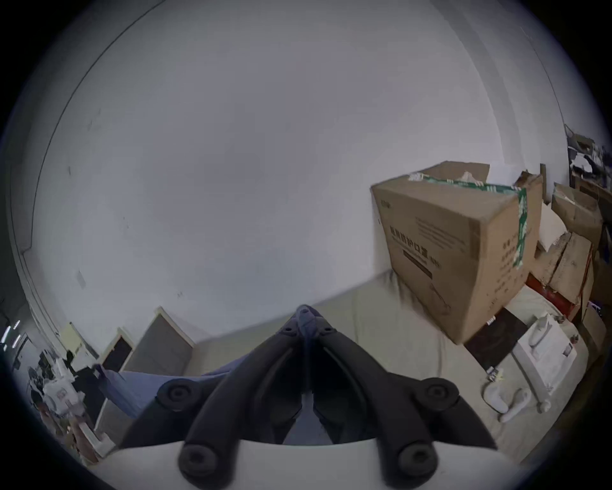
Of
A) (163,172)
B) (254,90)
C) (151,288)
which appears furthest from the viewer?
(151,288)

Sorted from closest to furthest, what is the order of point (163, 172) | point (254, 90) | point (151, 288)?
1. point (254, 90)
2. point (163, 172)
3. point (151, 288)

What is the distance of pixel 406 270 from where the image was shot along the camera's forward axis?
784 mm

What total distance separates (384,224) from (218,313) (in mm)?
1101

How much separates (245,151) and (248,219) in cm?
31.6

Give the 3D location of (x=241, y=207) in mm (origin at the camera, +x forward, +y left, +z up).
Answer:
(801, 301, 177)

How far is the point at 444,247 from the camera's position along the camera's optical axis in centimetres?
43.3

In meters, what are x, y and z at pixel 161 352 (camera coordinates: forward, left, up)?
(0.764, 0.907, -0.674)

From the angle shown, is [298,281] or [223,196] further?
[298,281]

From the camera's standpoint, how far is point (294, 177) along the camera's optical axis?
2.547ft

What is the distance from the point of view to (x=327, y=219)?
2.839 feet

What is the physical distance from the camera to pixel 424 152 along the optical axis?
0.765m

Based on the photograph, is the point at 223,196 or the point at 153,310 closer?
the point at 223,196

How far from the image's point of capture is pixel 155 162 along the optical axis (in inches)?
25.50

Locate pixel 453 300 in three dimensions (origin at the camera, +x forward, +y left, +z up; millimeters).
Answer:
(447, -481, -178)

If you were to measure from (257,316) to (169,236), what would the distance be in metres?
0.695

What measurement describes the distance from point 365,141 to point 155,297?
156.7 centimetres

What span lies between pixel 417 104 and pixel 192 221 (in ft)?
4.379

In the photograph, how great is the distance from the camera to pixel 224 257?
0.878 metres

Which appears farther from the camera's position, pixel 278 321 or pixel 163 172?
pixel 278 321

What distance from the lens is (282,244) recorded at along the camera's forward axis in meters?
0.888

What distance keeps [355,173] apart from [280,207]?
39.1 cm

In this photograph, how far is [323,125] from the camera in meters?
0.694
